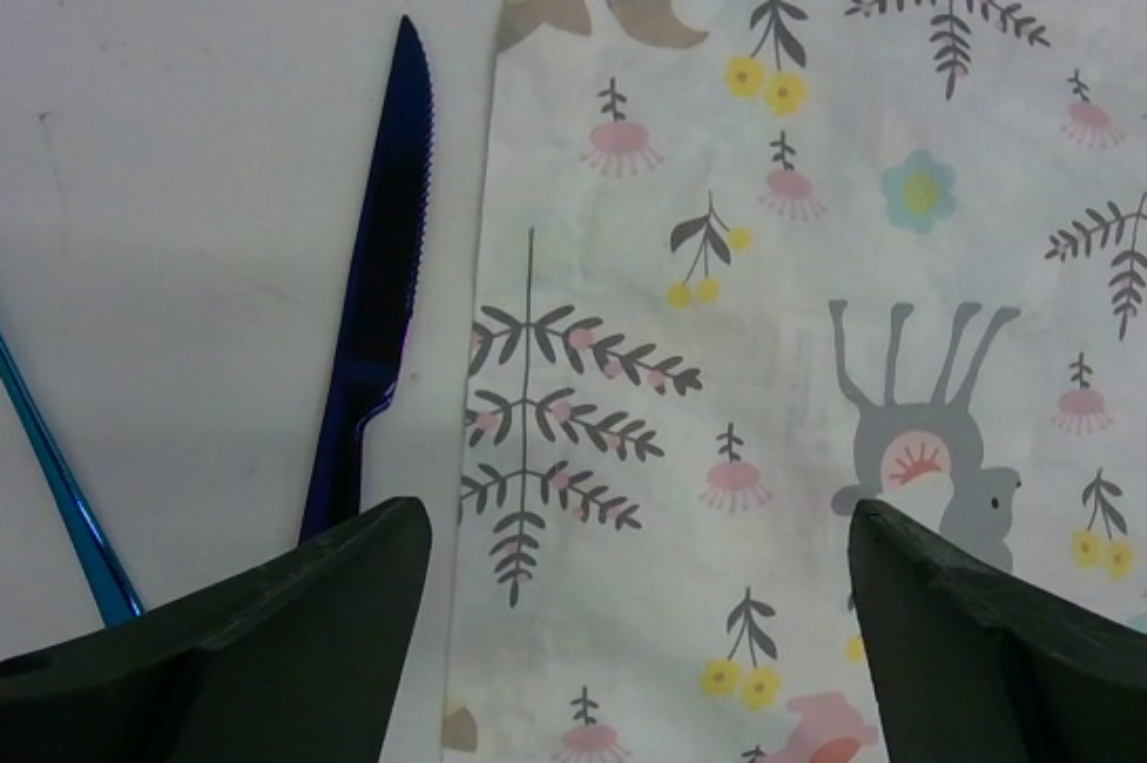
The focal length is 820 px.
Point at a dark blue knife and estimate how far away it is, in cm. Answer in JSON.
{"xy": [378, 323], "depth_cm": 24.7}
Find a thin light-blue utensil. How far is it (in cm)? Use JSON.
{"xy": [53, 466], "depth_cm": 23.4}
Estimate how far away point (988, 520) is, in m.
0.287
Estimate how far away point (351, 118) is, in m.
0.243
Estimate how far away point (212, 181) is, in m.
0.237
